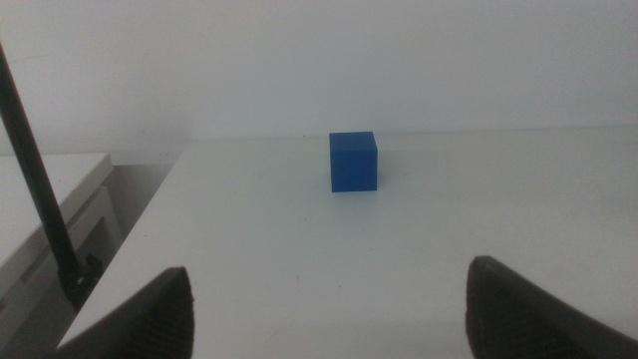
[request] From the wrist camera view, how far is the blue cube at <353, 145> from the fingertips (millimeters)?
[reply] About 382 millimeters.
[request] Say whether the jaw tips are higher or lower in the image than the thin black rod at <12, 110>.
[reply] Lower.
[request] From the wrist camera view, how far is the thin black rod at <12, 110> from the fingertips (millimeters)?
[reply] About 427 millimeters.
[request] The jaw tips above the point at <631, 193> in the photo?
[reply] No.
